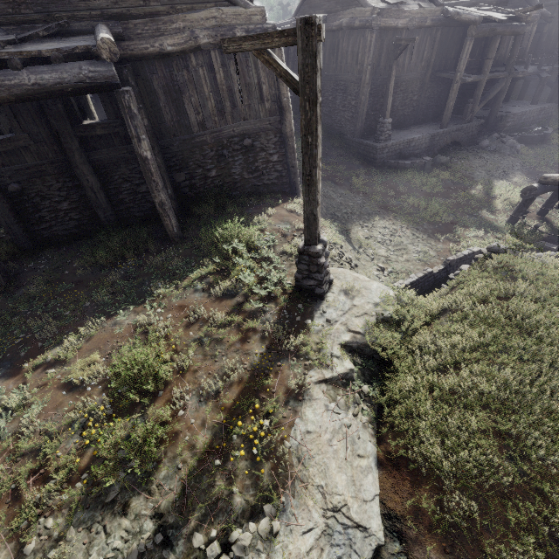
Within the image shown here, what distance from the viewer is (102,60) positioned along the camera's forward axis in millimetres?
6191

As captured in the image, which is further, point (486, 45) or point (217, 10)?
point (486, 45)

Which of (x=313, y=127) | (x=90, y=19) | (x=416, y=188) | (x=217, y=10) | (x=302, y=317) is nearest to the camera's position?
(x=313, y=127)

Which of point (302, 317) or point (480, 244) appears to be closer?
point (302, 317)

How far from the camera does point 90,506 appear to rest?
3.69m

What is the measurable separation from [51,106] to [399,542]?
1170 centimetres

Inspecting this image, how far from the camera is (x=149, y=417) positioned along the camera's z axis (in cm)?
449

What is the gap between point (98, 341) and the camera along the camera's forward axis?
19.3ft

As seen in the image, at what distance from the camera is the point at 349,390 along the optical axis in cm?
484

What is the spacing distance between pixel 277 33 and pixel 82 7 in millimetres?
6717

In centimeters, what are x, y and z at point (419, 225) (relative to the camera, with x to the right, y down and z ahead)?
(654, -250, 1303)

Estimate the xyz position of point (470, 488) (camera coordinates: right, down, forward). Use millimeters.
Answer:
(2386, 2615, 3494)

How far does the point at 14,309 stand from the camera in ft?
22.2

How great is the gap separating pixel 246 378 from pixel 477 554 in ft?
11.8

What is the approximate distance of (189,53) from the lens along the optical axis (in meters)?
8.23

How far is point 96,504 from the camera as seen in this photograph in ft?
12.1

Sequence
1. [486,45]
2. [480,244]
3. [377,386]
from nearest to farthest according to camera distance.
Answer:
1. [377,386]
2. [480,244]
3. [486,45]

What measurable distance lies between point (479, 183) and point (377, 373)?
604 inches

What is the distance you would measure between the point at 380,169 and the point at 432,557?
17217 millimetres

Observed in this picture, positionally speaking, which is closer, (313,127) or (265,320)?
(313,127)

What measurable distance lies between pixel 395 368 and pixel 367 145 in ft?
50.6

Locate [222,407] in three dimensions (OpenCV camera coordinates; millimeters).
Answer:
(-873, 1953, 4266)

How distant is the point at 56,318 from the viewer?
6570 millimetres
